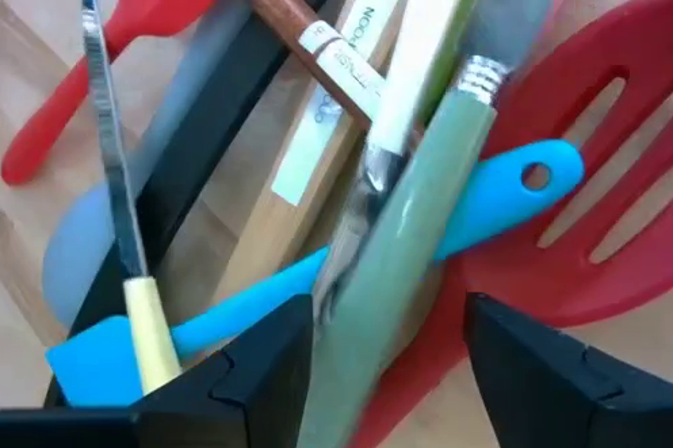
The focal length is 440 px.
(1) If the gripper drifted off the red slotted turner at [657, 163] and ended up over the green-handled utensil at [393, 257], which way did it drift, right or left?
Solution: left
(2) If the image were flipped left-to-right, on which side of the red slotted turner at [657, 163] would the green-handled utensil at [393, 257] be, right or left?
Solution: right
